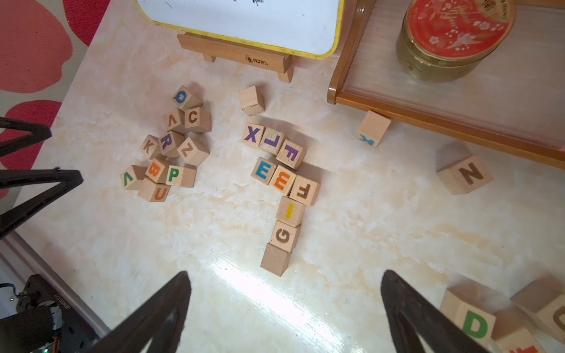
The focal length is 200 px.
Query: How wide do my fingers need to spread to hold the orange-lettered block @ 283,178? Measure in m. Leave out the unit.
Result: 0.03
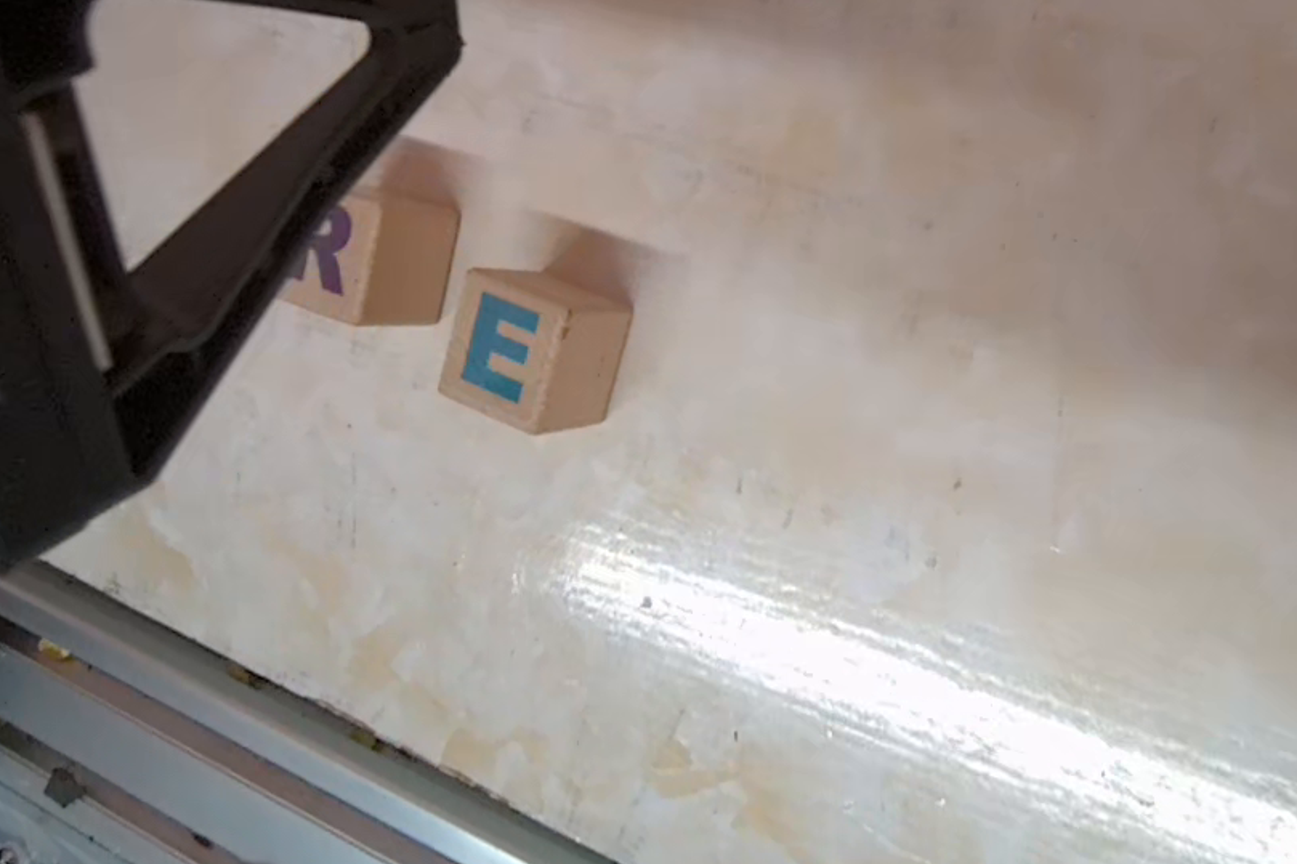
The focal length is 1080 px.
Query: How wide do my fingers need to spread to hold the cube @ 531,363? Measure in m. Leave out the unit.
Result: 0.04
